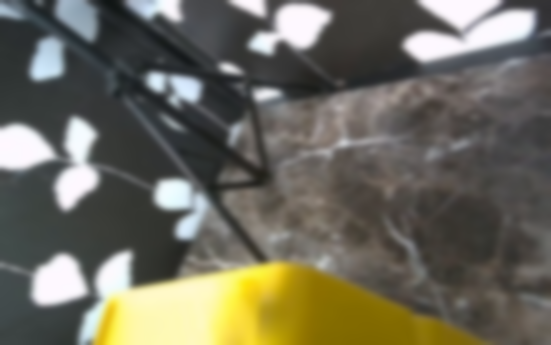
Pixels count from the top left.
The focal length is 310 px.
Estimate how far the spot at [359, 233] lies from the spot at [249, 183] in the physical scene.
About 0.237 m.
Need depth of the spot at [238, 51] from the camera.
Somewhere near 0.592 m.
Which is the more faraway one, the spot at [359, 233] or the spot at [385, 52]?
the spot at [385, 52]
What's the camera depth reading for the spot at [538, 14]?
About 0.289 m.
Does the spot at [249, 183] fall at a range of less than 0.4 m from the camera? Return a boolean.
false
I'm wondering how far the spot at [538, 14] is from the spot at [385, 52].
Roughly 0.166 m in a straight line.
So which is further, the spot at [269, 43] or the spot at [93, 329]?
The spot at [93, 329] is the farther one.
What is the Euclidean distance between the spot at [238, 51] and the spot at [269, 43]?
Somewhere around 0.086 m.
